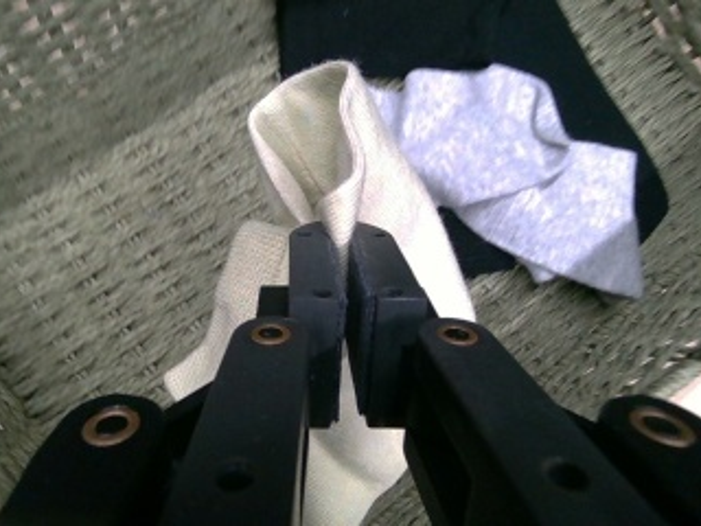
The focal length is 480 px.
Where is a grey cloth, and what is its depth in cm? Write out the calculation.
Position in the image: (535, 187)
Edges: (407, 76), (640, 261)
Size in pixels = √((640 - 407)² + (261 - 76)²) = 298 px
True size ≈ 14.0 cm
Depth = focal length × true size / size in pixels = 480 × 14.0 / 298 = 22.6 cm
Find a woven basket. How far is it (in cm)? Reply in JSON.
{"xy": [51, 169], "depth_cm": 22.5}
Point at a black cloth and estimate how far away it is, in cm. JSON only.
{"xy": [395, 36], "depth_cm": 23.9}
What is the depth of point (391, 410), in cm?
8.5
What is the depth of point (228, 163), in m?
0.233
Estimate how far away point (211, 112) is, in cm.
23.5
